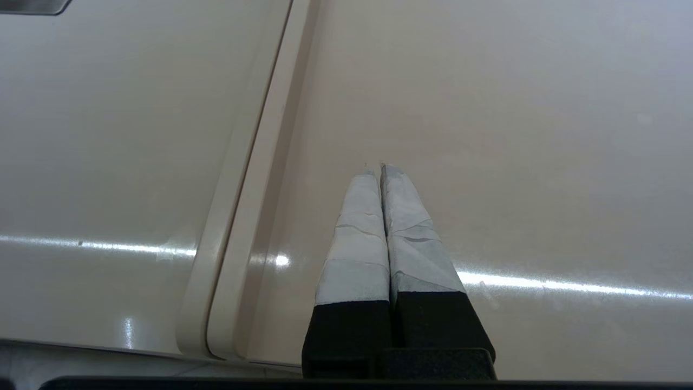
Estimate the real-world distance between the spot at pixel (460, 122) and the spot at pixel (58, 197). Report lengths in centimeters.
I'd say 29 centimeters.
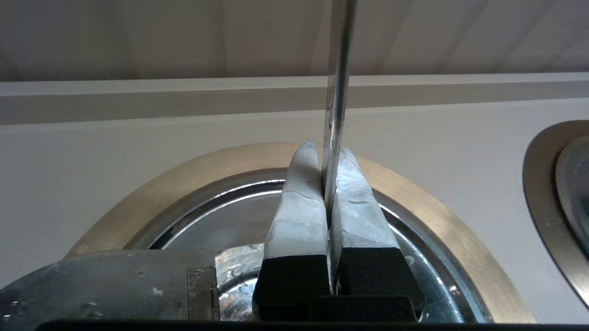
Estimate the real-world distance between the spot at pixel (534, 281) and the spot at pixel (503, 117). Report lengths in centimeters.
I'd say 20 centimeters.
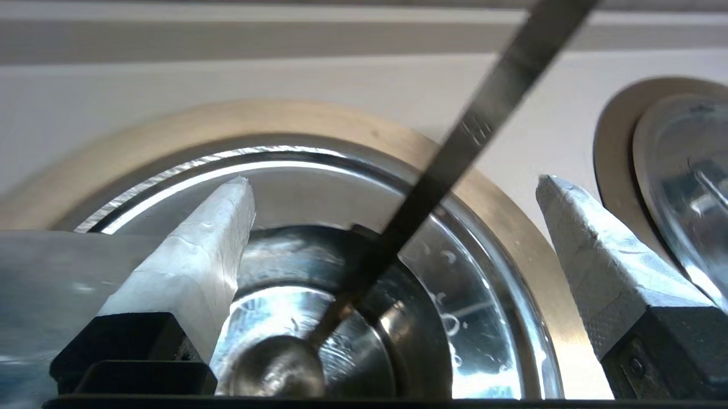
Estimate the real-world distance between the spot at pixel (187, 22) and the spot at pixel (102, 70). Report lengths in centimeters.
I'd say 6 centimeters.
